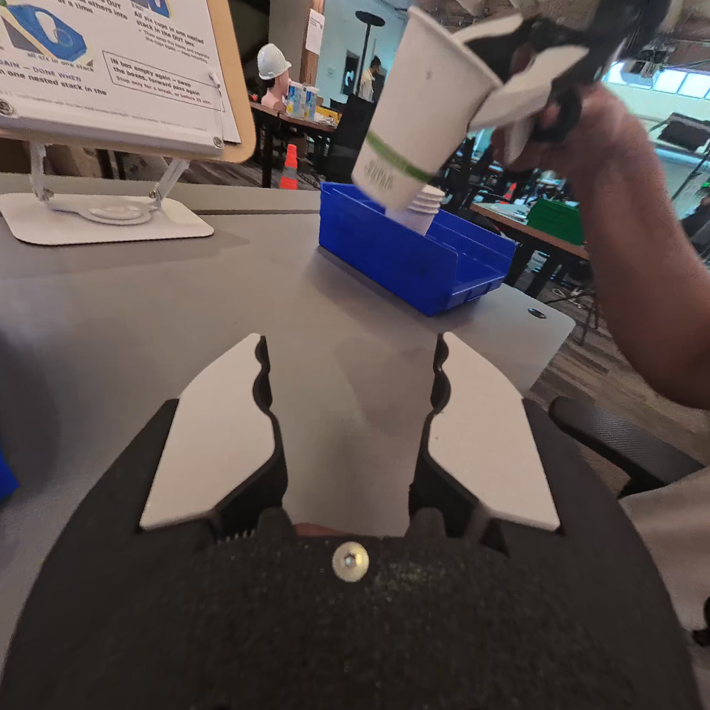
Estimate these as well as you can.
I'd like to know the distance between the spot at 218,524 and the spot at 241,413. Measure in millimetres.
29

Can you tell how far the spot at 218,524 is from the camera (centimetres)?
6.1

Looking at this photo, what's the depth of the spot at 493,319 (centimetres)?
49.3

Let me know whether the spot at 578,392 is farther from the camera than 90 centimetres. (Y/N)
Y

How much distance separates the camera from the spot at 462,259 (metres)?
0.570

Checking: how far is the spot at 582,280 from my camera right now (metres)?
3.322

